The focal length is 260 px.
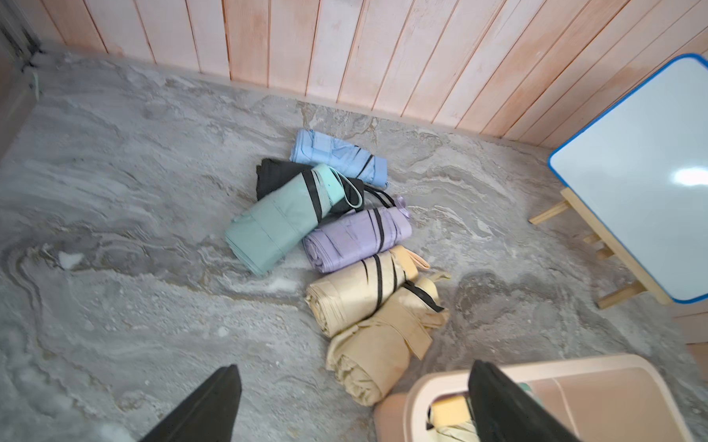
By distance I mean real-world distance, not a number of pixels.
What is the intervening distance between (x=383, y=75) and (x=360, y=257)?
0.339 m

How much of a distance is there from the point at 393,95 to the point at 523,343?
1.532ft

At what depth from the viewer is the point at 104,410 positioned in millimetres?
245

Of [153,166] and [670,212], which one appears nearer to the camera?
[153,166]

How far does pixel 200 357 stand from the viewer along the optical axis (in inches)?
11.11

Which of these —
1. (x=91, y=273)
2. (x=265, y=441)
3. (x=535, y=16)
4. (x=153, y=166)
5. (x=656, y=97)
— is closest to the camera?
(x=265, y=441)

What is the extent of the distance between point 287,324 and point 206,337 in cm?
8.7

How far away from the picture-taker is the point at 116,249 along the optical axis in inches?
11.96

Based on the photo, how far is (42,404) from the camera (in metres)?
0.236

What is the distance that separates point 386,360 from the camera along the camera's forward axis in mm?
280

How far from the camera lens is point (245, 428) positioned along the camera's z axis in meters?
0.267

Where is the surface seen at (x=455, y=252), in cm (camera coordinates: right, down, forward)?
(16.9, 4.9, 43.7)

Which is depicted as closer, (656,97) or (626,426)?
(626,426)

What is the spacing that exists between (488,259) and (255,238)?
14.74 inches

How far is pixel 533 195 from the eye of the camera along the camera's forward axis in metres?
0.563

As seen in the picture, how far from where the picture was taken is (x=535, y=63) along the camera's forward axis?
502 mm

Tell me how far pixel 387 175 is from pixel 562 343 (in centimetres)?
38.0

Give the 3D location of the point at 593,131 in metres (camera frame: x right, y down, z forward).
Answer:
(0.392, -0.138, 0.434)

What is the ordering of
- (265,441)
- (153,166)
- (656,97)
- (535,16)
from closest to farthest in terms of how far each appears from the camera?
(265,441) < (153,166) < (656,97) < (535,16)

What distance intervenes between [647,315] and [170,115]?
0.909 m

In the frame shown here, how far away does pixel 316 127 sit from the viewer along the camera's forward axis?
47.1 cm

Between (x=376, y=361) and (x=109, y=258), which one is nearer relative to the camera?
(x=376, y=361)

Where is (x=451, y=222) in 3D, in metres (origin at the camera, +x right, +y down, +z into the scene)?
(0.172, 0.004, 0.464)
